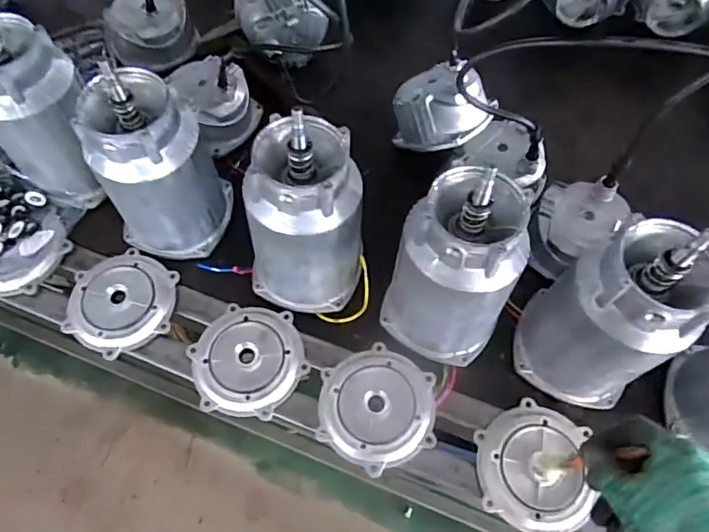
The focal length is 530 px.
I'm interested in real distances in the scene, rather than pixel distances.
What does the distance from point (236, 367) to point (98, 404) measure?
1.021 m

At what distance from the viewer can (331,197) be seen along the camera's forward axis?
19.24 inches

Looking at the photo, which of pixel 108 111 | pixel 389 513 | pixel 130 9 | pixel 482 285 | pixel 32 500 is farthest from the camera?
pixel 32 500

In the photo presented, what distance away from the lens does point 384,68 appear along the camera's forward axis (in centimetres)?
83.6

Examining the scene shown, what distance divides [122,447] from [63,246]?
0.869 metres

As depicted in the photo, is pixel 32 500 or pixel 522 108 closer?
pixel 522 108

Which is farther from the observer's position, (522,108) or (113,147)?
(522,108)

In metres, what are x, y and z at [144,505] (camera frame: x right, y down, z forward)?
(-0.515, 0.587, 1.289)

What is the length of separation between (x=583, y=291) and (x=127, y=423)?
1.263 meters

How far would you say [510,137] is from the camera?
2.252 ft

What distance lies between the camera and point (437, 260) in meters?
0.480

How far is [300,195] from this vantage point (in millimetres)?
479

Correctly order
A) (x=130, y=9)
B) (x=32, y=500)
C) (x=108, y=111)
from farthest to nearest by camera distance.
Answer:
1. (x=32, y=500)
2. (x=130, y=9)
3. (x=108, y=111)

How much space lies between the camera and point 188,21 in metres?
0.834

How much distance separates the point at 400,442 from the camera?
0.559 m

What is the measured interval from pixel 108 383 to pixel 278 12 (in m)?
1.076

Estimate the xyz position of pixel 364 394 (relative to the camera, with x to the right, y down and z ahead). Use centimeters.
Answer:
(1.1, 14.1, 57.7)

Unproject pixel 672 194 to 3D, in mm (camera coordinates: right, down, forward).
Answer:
(461, -104, 761)

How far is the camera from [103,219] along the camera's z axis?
2.433 ft

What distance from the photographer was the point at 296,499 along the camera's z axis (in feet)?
4.269

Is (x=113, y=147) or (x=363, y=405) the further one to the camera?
(x=363, y=405)

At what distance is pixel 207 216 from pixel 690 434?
60.0 cm

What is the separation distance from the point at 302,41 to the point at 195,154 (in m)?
0.341
